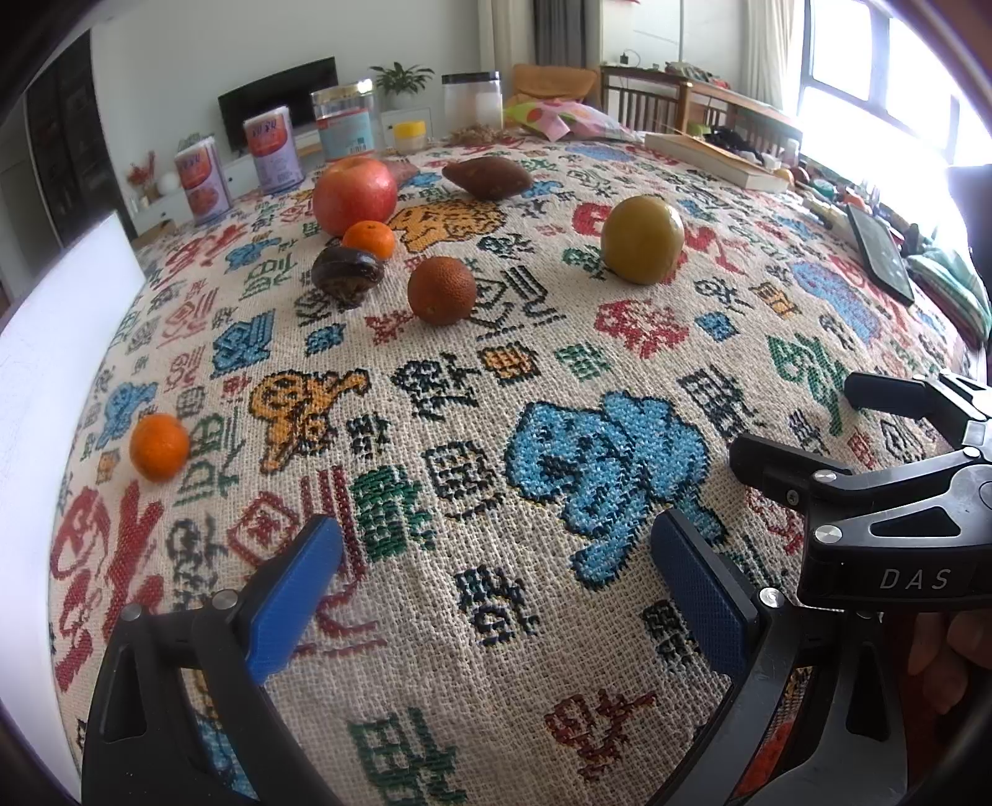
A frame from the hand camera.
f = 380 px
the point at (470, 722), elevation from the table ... 0 millimetres
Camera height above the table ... 109 millimetres
